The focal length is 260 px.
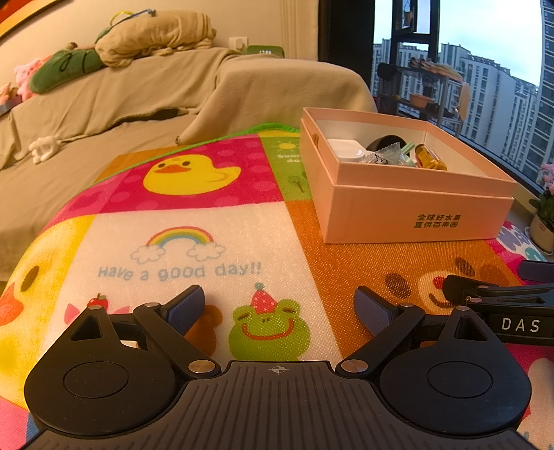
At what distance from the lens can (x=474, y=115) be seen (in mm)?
1662

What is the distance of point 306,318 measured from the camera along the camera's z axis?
0.147 metres

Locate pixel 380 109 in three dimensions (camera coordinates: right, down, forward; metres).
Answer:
(1.138, -1.312, 2.485)

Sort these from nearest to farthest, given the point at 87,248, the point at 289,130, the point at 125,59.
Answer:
1. the point at 87,248
2. the point at 289,130
3. the point at 125,59

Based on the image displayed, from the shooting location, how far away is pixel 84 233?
19.8 centimetres

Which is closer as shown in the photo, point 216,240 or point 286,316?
point 286,316

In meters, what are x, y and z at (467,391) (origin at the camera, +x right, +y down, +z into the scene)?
(0.047, 0.040, 0.041)

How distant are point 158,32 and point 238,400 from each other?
1.096 metres

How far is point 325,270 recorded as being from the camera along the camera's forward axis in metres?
0.178

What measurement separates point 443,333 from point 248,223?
0.178 m

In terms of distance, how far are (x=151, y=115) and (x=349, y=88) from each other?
769 mm

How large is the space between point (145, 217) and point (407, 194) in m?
0.224

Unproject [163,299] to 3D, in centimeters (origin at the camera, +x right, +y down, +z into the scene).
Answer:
(-7.2, 4.6, 15.1)

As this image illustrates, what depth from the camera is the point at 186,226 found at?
213 millimetres

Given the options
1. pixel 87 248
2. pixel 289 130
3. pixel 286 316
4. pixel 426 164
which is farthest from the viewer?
pixel 289 130

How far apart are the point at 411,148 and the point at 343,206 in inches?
6.75

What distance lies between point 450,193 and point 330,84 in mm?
324

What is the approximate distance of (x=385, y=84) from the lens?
7.365 feet

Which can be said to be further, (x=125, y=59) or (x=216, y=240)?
(x=125, y=59)

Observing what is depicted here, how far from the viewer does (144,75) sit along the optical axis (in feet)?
2.533

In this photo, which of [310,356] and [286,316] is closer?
[310,356]

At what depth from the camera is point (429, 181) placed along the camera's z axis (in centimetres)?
16.6

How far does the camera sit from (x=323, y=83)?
396 mm
